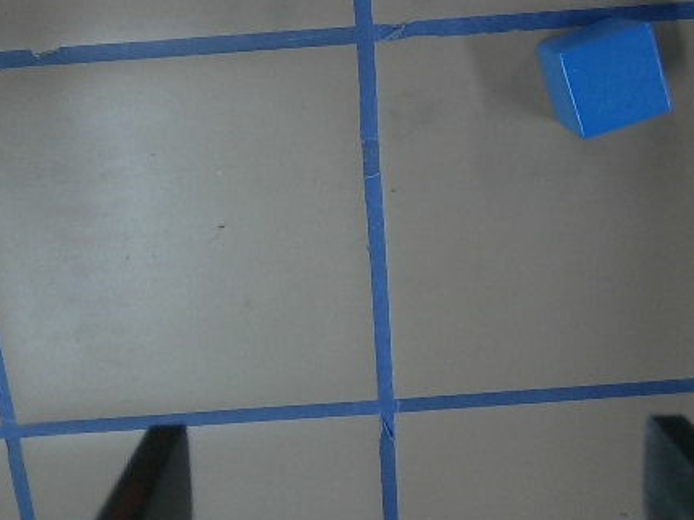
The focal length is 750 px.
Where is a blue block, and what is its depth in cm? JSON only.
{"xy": [602, 68], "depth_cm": 38.4}
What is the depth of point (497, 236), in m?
0.458
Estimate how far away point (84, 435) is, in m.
0.486
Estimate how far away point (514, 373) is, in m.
0.480
